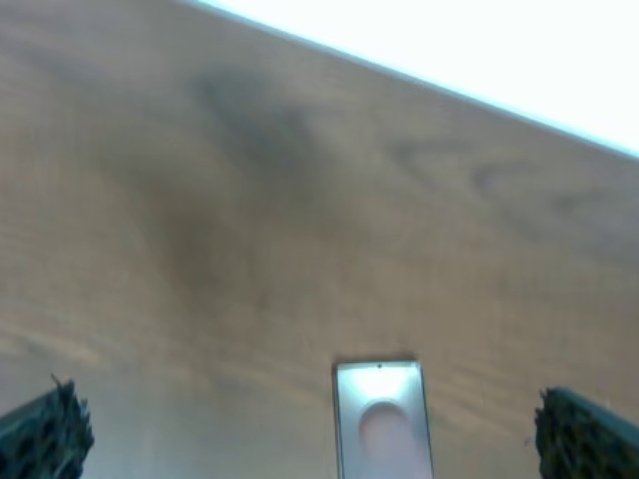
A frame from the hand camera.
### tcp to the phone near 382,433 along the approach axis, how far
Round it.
about 7 in

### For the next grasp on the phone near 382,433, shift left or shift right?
right

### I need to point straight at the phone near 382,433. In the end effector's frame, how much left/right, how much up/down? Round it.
right 2 in; down 8 in

